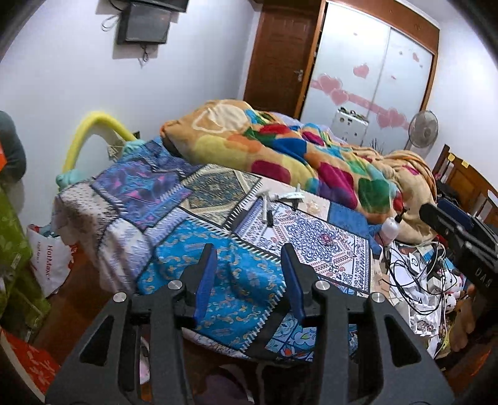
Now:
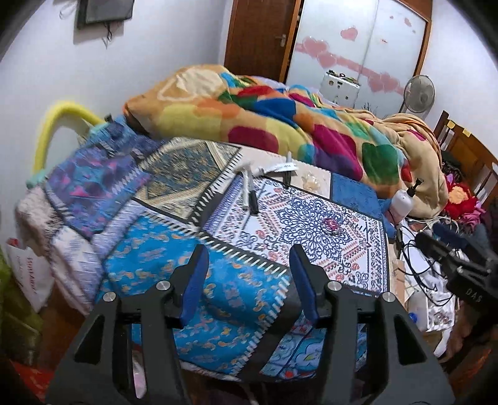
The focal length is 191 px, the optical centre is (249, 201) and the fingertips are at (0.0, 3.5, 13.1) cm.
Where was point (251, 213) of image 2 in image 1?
[268, 225]
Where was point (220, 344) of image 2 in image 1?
[237, 319]
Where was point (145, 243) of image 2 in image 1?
[189, 238]
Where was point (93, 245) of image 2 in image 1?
[146, 235]
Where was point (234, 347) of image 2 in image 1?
[247, 322]
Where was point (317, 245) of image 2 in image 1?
[314, 251]
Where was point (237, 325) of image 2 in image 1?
[252, 303]
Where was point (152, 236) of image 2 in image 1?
[195, 234]
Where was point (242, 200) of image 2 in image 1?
[261, 216]
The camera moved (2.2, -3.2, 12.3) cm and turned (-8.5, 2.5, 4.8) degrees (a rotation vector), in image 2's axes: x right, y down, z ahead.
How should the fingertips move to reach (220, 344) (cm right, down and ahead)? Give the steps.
Match in image 1: (237, 319)
Lens distortion: too large to triangulate
Depth by eye ≈ 21.8 cm
Right of the camera ≈ -4.2 cm
Down from the camera ≈ 20.8 cm
From the fingertips = (right, down, depth) − fingertips = (-4.2, 20.8, 21.8) − (0.0, 3.5, 13.1) = (-4.2, 17.3, 8.7) cm
Is that point where the fingertips would close? no
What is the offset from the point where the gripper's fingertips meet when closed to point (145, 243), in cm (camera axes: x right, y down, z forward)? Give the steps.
Match in image 1: (189, 238)
Lens distortion: too large to triangulate
Depth by eye ≈ 24.7 cm
Right of the camera ≈ -15.4 cm
Down from the camera ≈ 6.2 cm
From the fingertips = (right, down, depth) − fingertips = (-15.4, 6.2, 24.7) − (0.0, 3.5, 13.1) = (-15.4, 2.7, 11.6) cm
Is that point where the fingertips would close? no
